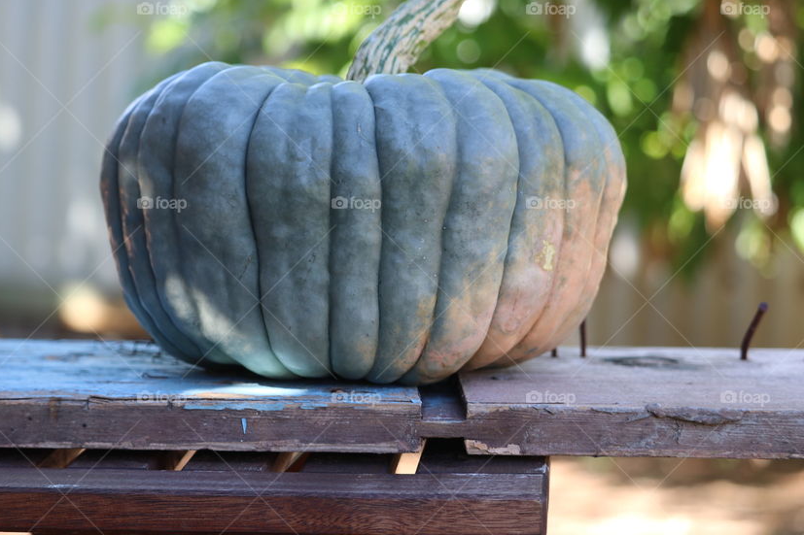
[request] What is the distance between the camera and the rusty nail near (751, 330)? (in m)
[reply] 0.88 metres
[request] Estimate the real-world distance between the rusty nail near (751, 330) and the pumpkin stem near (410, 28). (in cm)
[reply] 26 centimetres
